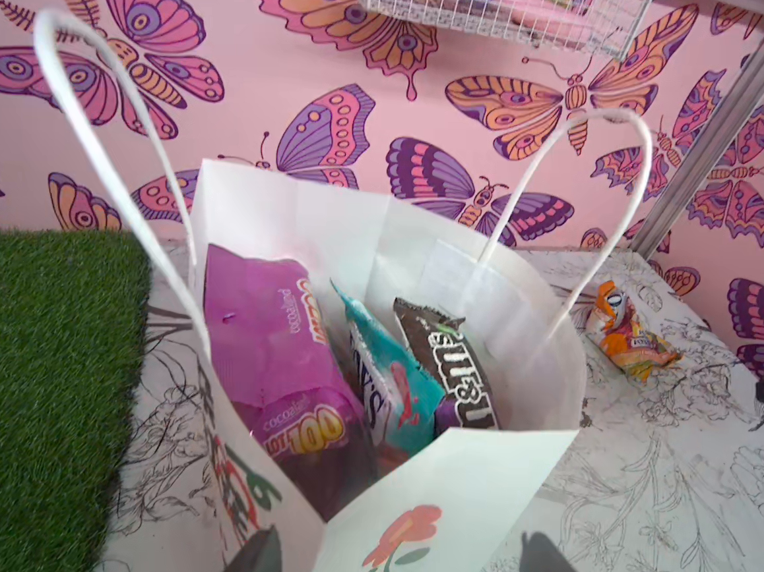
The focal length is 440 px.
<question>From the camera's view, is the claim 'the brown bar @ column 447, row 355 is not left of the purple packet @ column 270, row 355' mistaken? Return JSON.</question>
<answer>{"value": "no"}</answer>
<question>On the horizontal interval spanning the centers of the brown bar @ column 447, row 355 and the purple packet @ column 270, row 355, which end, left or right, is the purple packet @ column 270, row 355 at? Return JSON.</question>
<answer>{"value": "left"}</answer>
